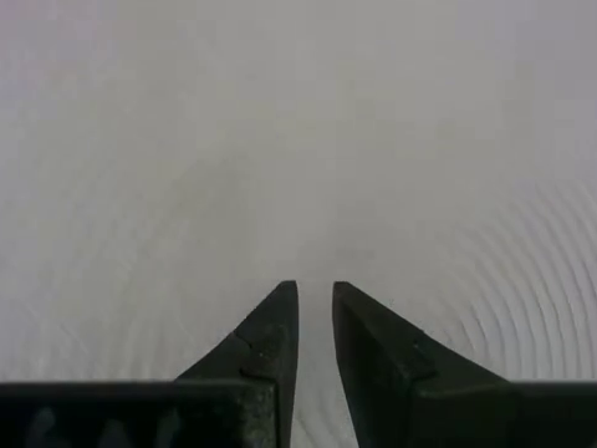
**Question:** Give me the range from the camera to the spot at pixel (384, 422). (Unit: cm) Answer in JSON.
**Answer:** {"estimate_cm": 6.9}

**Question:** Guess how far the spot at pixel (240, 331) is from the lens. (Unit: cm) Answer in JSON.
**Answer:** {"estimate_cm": 7.4}

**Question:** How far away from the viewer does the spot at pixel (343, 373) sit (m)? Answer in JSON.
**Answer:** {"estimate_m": 0.095}

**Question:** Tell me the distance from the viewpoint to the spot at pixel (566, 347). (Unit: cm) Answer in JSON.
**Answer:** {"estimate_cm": 13.5}

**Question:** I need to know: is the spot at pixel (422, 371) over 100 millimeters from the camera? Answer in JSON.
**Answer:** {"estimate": false}

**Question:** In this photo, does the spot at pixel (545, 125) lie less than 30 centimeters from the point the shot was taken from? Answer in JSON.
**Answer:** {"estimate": true}

